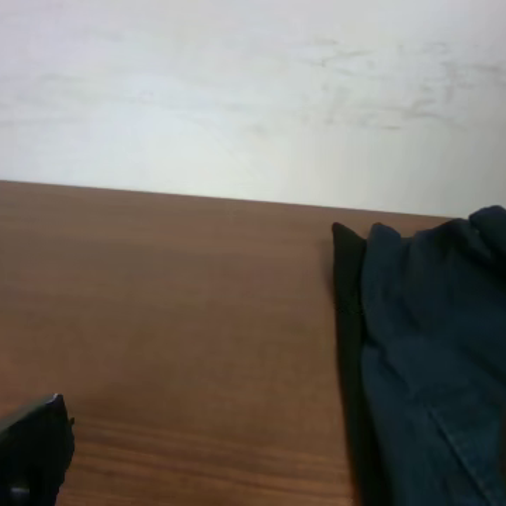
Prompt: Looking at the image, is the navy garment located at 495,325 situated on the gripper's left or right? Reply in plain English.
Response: Right, judging by the image.

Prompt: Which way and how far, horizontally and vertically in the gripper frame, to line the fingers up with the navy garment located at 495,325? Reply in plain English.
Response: You'd move 179 mm right and 148 mm down.

